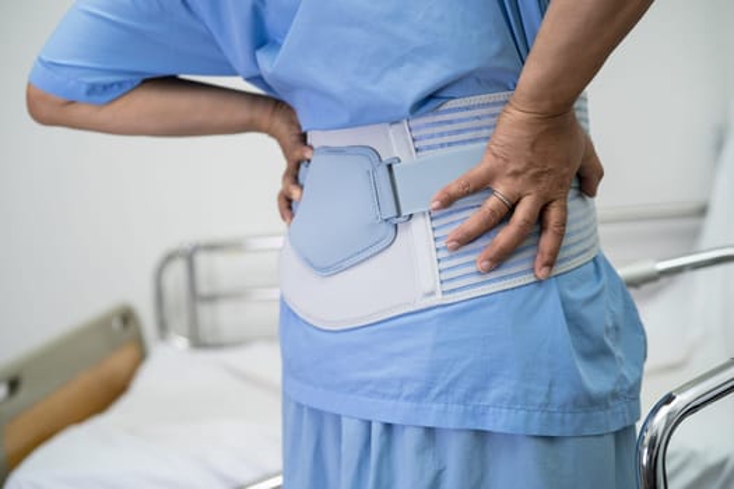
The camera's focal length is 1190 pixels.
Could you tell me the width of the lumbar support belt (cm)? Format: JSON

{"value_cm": 20}

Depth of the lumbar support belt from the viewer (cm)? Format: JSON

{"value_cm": 130}

